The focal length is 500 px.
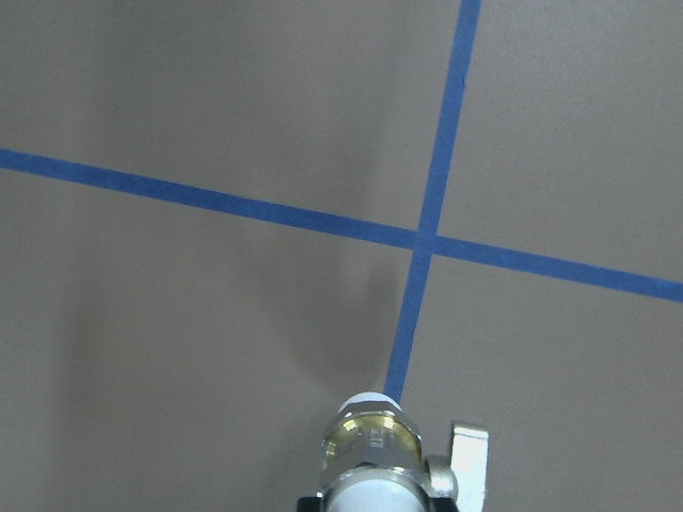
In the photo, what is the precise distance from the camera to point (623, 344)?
261 mm

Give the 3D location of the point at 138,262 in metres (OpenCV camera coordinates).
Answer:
(-0.107, 0.002, 0.261)

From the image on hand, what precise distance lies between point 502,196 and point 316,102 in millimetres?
107

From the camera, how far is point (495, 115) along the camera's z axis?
25.2 centimetres

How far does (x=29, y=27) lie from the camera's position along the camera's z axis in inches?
9.91

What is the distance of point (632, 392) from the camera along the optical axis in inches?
10.35

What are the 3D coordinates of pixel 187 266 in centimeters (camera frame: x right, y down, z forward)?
(-8.1, 0.4, 26.1)

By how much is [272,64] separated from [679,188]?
0.218m

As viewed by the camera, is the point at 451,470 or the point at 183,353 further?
the point at 183,353

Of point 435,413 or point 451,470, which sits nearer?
point 451,470

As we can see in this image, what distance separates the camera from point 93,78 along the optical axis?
0.254m

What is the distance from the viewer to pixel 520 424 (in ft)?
0.869

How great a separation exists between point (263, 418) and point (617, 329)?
194 millimetres

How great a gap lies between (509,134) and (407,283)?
92mm

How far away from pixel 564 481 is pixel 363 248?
0.167m

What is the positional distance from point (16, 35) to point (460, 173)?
0.239 m

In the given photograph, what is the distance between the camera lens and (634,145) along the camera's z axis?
25.3cm

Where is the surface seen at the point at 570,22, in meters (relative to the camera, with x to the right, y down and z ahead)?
(0.115, -0.119, 0.248)

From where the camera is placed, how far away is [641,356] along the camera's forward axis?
26.1cm

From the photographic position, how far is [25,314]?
264 millimetres

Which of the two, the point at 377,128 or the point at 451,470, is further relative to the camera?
the point at 377,128
